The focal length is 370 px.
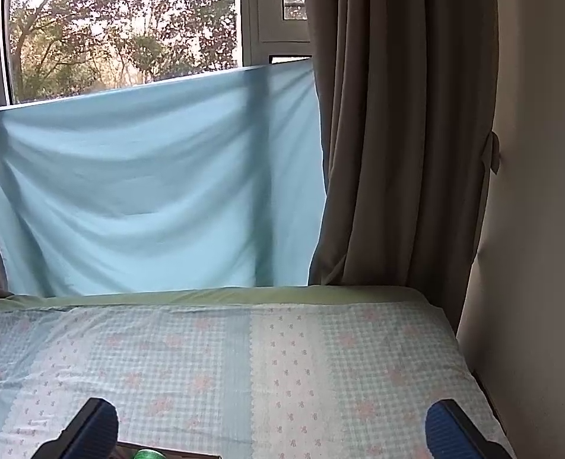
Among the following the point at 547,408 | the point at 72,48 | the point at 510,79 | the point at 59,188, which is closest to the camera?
the point at 547,408

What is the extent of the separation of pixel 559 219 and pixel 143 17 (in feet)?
4.158

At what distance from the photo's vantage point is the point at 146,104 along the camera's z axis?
1.050 m

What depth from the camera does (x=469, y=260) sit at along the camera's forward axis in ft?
3.261

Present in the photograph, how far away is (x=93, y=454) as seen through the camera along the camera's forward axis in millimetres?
81

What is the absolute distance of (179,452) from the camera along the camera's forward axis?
0.491 m

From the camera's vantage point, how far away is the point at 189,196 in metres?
1.164

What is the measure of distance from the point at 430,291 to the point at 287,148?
642 mm

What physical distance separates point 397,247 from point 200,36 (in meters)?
0.889

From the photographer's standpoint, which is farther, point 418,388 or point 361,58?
point 361,58

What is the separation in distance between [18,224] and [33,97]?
0.498 m

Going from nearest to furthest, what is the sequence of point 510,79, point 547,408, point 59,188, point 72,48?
1. point 547,408
2. point 510,79
3. point 72,48
4. point 59,188

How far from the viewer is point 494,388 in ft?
2.756

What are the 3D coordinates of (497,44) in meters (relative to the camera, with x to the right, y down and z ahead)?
(0.566, -0.528, 0.759)

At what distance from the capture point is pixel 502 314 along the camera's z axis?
0.856 metres

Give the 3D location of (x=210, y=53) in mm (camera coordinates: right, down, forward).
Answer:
(-213, -565, 1037)

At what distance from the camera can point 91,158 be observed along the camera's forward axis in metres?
1.090

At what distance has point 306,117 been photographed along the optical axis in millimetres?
1087

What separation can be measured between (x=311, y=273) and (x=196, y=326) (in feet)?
1.370

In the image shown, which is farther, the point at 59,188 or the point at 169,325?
the point at 59,188

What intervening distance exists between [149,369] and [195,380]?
0.125 m

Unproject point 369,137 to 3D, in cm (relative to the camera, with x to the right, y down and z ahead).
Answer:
(21.5, -23.5, 87.5)

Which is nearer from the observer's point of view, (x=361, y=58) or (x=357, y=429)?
(x=357, y=429)
